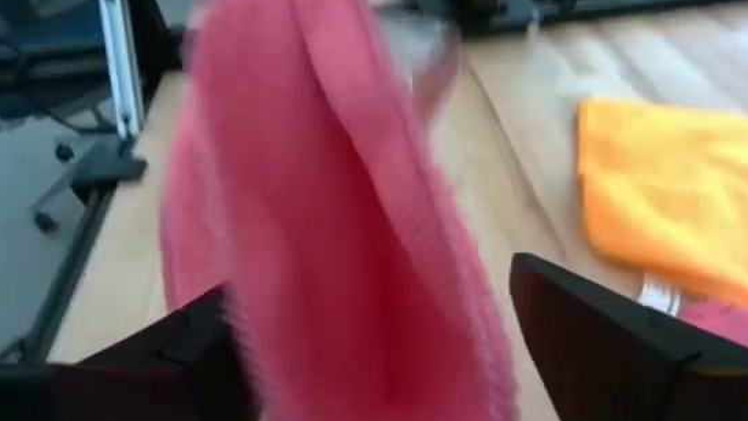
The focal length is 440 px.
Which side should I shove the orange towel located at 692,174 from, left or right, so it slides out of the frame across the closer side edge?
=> left
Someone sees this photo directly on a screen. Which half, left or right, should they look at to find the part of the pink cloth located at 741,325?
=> right
